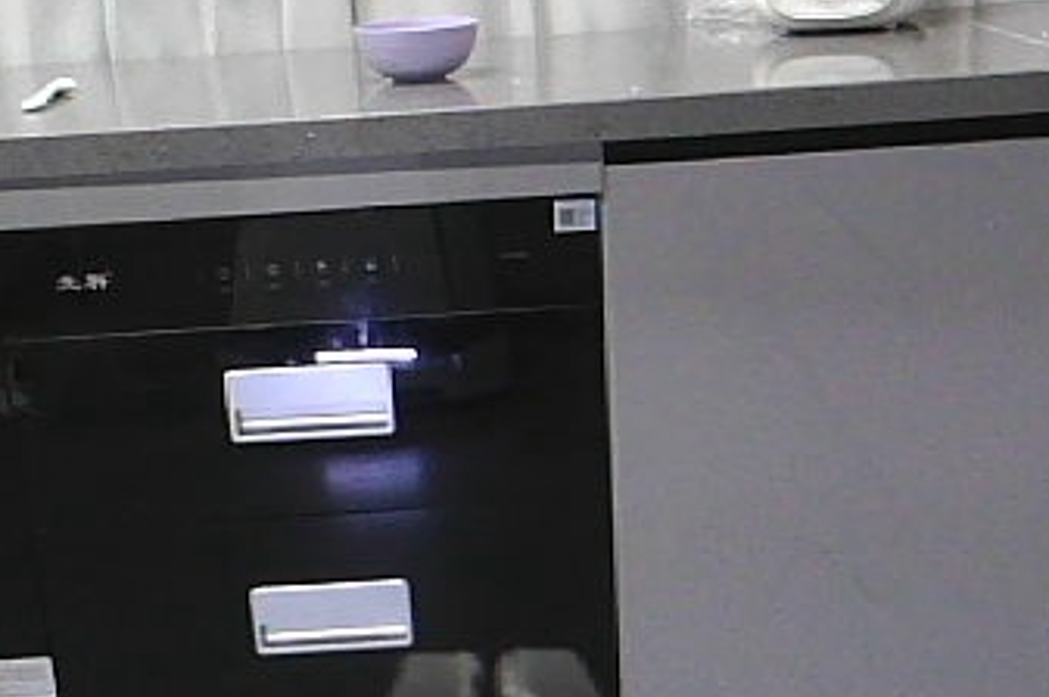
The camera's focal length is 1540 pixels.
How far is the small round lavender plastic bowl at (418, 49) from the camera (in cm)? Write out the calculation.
Physical size ~ 11.2 cm
Edges: (363, 53), (472, 46)
Size in the image = sqrt((472 - 363)**2 + (53 - 46)**2) = 109 px
Distance = focal length * physical size / size in the image = 1540 * 11.2 / 109 = 158.2 cm
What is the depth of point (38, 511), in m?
1.555
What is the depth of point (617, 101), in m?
1.413
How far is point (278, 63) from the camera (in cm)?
184.7
